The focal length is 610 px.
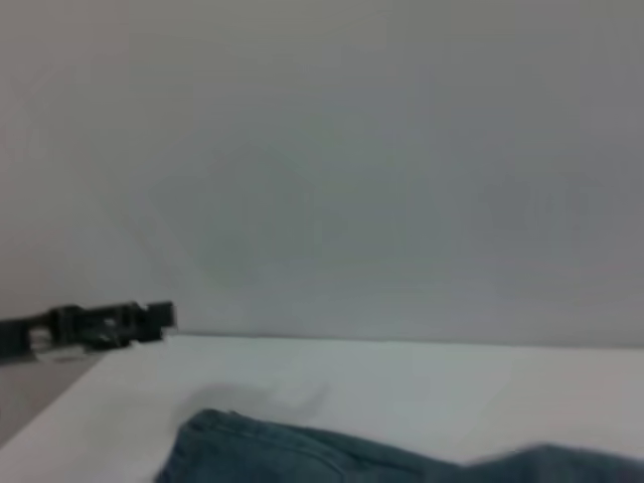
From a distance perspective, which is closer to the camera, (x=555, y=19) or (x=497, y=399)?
(x=555, y=19)

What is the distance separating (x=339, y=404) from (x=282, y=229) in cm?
14.7

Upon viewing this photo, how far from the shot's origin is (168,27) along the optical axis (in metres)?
0.430

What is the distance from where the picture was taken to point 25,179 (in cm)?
72.7

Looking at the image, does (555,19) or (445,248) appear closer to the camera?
(555,19)

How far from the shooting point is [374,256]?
1.506 feet

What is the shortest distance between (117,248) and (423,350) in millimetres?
399

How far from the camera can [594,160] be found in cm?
31.5

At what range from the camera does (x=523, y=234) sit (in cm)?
36.9

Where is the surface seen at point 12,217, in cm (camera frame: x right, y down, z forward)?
(-42.4, -3.4, 82.6)

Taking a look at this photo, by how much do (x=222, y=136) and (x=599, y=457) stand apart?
1.091 feet

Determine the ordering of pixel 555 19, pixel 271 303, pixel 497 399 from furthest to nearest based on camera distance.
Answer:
pixel 271 303 > pixel 497 399 > pixel 555 19

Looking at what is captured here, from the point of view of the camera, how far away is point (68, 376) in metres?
1.159

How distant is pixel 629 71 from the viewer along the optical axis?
27.9 cm

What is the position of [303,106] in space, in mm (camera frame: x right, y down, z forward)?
(-17, -91, 404)

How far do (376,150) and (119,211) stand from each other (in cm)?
36.1

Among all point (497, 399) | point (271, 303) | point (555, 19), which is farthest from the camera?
point (271, 303)

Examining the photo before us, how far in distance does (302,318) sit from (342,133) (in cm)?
23.1

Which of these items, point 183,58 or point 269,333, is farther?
point 269,333

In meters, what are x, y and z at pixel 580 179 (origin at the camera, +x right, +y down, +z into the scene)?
(0.133, -0.034, 0.326)

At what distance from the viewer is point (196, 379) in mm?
641

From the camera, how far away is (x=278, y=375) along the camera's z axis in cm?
56.2

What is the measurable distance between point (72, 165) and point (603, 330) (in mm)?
525
